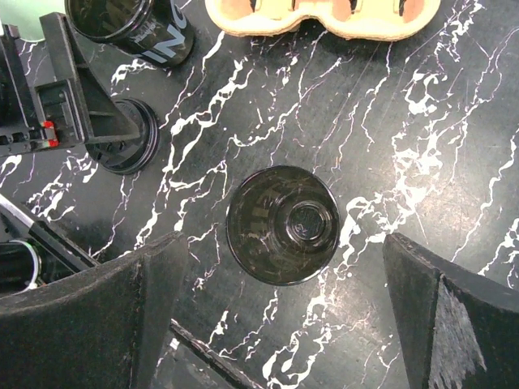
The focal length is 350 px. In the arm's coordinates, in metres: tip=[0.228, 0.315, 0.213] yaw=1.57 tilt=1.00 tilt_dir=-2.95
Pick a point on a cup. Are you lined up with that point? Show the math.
Cup: pixel (144, 26)
Where the gripper would land, going straight down: (347, 236)
Gap right in the image ≈ -0.171 m
Gap up in the image ≈ 0.193 m
Image right, in the arm's axes = (cos(yaw), sin(yaw)) = (cos(1.57), sin(1.57)) = (0.001, 1.000)
Image up, in the arm's axes = (-sin(yaw), cos(yaw)) = (-1.000, 0.001)
Move = gap right × image right + gap up × image up = -0.171 × (0.001, 1.000) + 0.193 × (-1.000, 0.001) = (-0.193, -0.171) m
Target = tip + move = (0.228, 0.315) + (-0.193, -0.171) = (0.035, 0.144) m
Distance to move = √((-0.193)² + (-0.171)²) = 0.258 m
Lined up (within 0.02 m)? 0.258 ≥ 0.02, so no
